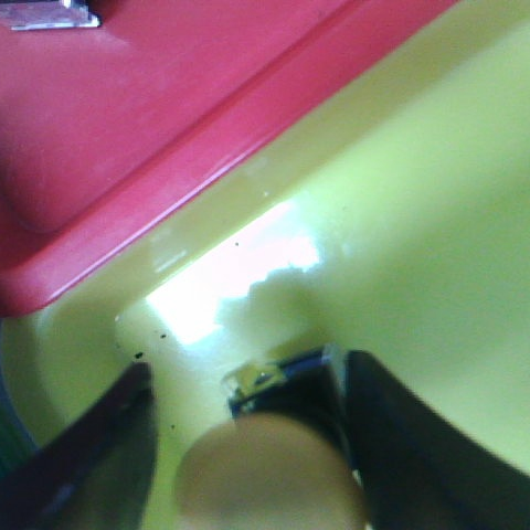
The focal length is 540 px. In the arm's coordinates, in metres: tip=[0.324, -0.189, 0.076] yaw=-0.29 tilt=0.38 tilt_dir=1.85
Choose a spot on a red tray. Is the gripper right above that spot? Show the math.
Red tray: at (137, 110)
Going straight down, the gripper lands at: (257, 401)
Offset right in the picture ≈ -0.051 m
Offset up in the picture ≈ 0.077 m
Picture right, in the arm's axes = (cos(yaw), sin(yaw)) = (cos(-0.29), sin(-0.29)) = (0.958, -0.286)
Picture up, in the arm's axes = (-sin(yaw), cos(yaw)) = (0.286, 0.958)
Move = offset right * picture right + offset up * picture up = -0.051 * (0.958, -0.286) + 0.077 * (0.286, 0.958) = (-0.027, 0.088) m
Goal = tip + move = (0.324, -0.189) + (-0.027, 0.088) = (0.297, -0.101) m
Distance to move = sqrt((-0.027)^2 + 0.088^2) = 0.092 m
Lined up (within 0.02 m)? 0.092 >= 0.02, so no
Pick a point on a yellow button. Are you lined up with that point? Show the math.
Yellow button: at (271, 475)
Going straight down, the gripper lands at: (257, 401)
Offset right in the picture ≈ 0.006 m
Offset up in the picture ≈ -0.009 m
Picture right, in the arm's axes = (cos(yaw), sin(yaw)) = (cos(-0.29), sin(-0.29)) = (0.958, -0.286)
Picture up, in the arm's axes = (-sin(yaw), cos(yaw)) = (0.286, 0.958)
Move = offset right * picture right + offset up * picture up = 0.006 * (0.958, -0.286) + (-0.009) * (0.286, 0.958) = (0.003, -0.010) m
Goal = tip + move = (0.324, -0.189) + (0.003, -0.010) = (0.327, -0.199) m
Distance to move = sqrt(0.003^2 + (-0.010)^2) = 0.010 m
Lined up (within 0.02 m)? 0.010 < 0.02, so yes
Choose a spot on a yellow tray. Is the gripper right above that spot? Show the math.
Yellow tray: at (445, 199)
Going straight down, the gripper lands at: (257, 401)
Offset right in the picture ≈ 0.046 m
Offset up in the picture ≈ 0.044 m
Picture right, in the arm's axes = (cos(yaw), sin(yaw)) = (cos(-0.29), sin(-0.29)) = (0.958, -0.286)
Picture up, in the arm's axes = (-sin(yaw), cos(yaw)) = (0.286, 0.958)
Move = offset right * picture right + offset up * picture up = 0.046 * (0.958, -0.286) + 0.044 * (0.286, 0.958) = (0.057, 0.029) m
Goal = tip + move = (0.324, -0.189) + (0.057, 0.029) = (0.381, -0.160) m
Distance to move = sqrt(0.057^2 + 0.029^2) = 0.064 m
Lined up (within 0.02 m)? 0.064 >= 0.02, so no
